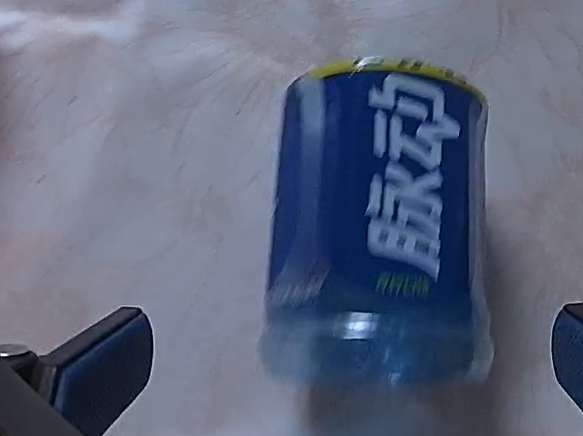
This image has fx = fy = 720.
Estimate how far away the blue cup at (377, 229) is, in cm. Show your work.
True size ≈ 8.5 cm
Endpoints: (377, 60), (377, 381)
Size in the image = 381 - 60 = 321 px
Depth = focal length × true size / size in the image = 720 × 8.5 / 321 = 19.1 cm
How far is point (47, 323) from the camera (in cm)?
21.8
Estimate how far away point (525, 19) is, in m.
0.281
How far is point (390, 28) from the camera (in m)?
0.270
